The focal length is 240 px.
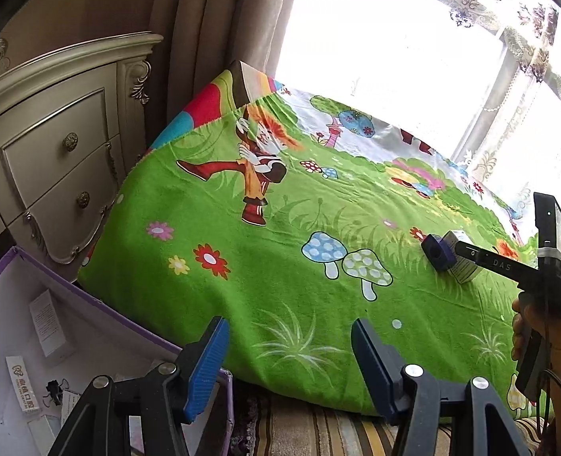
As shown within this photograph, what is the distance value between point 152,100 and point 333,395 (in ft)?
1.81

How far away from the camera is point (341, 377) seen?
0.15m

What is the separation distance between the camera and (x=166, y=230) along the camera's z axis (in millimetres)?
188

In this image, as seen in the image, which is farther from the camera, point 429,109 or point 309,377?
point 429,109

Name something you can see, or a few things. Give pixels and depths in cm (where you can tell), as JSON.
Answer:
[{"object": "black clip", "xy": [53, 387]}, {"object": "striped rug", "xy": [313, 450], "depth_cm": 11.0}, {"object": "cream dresser", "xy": [55, 160]}, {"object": "purple-rimmed storage box", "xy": [107, 306], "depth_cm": 14.9}, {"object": "blue block", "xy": [438, 253], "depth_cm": 27.0}]

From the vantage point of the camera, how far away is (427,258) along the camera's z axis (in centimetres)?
28.2

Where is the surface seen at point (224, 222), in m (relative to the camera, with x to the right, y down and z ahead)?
(-0.055, -0.006, 0.238)

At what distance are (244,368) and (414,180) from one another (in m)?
0.51

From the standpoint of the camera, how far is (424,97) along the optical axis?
0.52 meters

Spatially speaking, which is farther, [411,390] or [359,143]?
[359,143]

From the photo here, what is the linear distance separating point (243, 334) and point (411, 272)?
0.21 meters

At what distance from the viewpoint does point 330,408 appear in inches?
5.78

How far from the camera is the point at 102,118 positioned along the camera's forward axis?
0.31 m

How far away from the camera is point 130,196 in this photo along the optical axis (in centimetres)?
19.0

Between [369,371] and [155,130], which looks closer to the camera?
[369,371]

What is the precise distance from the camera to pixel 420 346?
183 millimetres

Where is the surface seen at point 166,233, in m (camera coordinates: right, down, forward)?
(-0.094, 0.003, 0.186)

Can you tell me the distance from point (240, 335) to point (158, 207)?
0.433ft
